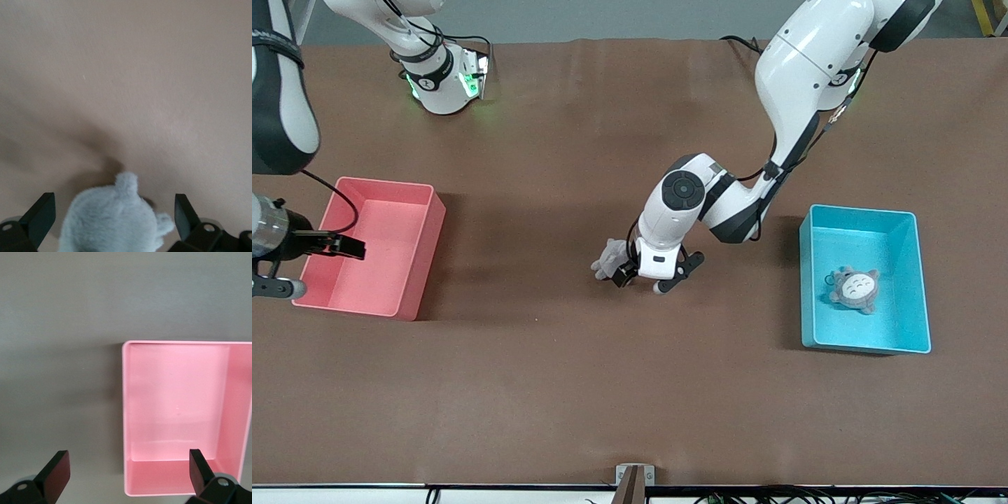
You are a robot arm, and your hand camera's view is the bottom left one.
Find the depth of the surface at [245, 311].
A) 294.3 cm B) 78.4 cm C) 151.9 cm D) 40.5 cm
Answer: D
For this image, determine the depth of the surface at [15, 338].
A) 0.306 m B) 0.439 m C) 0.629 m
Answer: B
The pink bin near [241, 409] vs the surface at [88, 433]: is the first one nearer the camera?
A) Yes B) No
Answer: A
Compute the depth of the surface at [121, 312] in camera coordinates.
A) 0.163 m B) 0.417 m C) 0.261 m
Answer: B
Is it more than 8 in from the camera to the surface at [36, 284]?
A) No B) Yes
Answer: B
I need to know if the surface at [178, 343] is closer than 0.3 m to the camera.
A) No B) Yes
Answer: A
